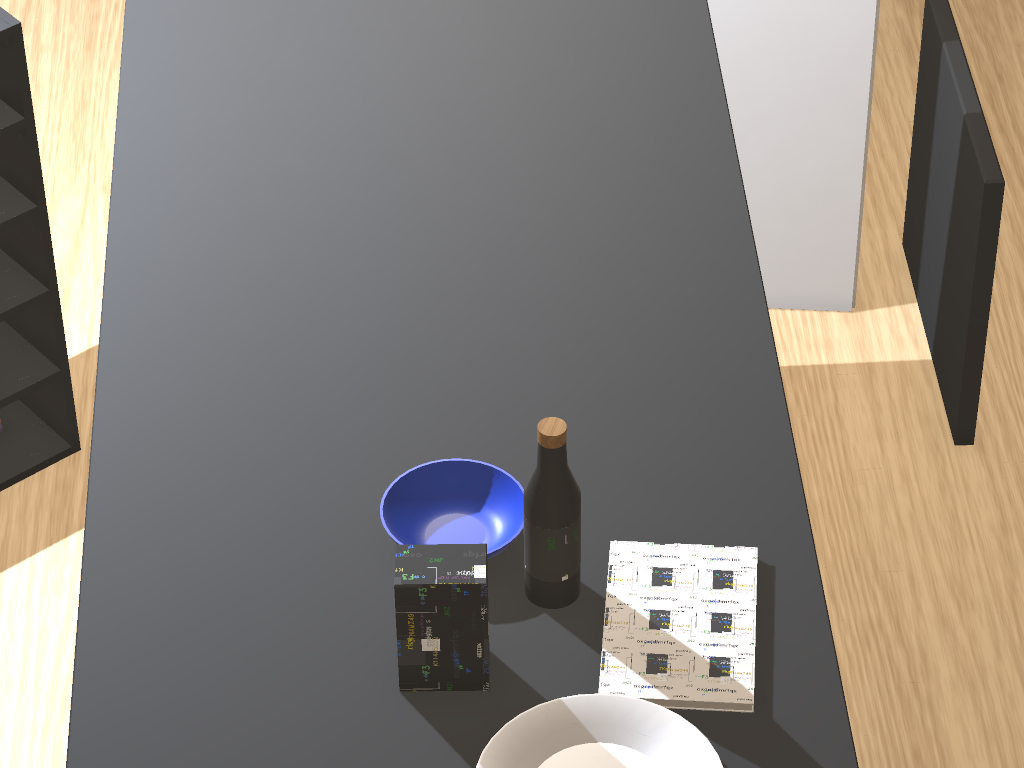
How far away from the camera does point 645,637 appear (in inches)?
121.57

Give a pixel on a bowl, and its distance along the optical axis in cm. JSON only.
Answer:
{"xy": [454, 505], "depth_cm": 325.8}

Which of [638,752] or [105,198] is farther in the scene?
[105,198]

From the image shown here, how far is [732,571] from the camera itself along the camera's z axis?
3.16 metres

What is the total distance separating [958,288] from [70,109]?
1755mm

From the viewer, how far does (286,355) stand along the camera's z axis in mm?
3468

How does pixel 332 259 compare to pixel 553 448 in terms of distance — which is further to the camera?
pixel 332 259

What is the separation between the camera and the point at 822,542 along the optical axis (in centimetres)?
451.8

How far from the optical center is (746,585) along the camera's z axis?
10.320 ft

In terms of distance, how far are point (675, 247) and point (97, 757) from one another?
3.409 ft

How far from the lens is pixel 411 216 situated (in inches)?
144.58

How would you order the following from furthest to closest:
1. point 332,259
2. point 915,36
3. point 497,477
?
1. point 915,36
2. point 332,259
3. point 497,477

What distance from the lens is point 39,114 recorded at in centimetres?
541.0

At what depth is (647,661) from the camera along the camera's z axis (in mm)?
3061

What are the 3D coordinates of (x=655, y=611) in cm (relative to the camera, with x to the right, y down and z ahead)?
(15.1, 24.0, 311.7)

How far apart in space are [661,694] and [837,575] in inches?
58.13

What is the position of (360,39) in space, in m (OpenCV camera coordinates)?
(-0.204, -0.463, 3.975)

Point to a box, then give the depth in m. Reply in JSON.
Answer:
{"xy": [442, 617], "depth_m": 2.981}

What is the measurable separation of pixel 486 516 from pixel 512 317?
13.94 inches
